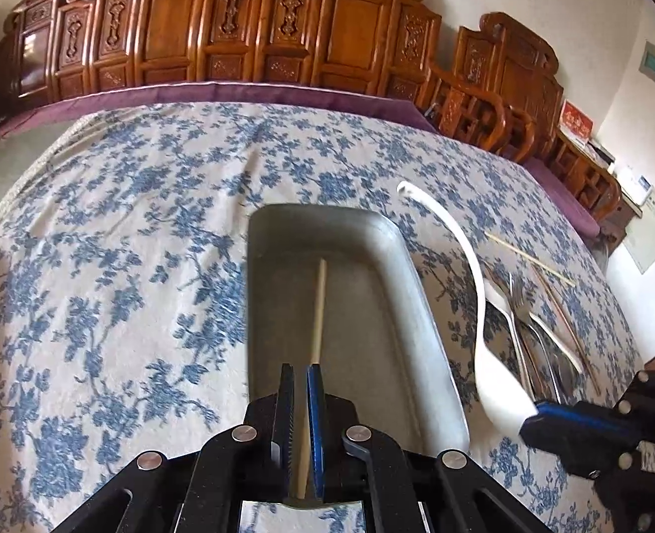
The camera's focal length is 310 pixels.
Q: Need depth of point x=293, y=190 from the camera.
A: about 0.344 m
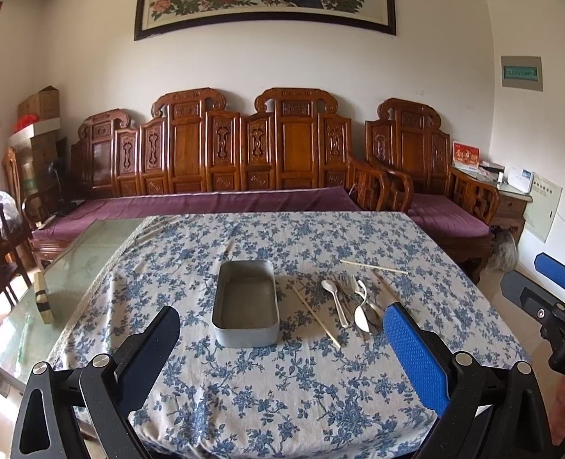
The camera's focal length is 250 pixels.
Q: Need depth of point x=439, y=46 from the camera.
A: about 1.233 m
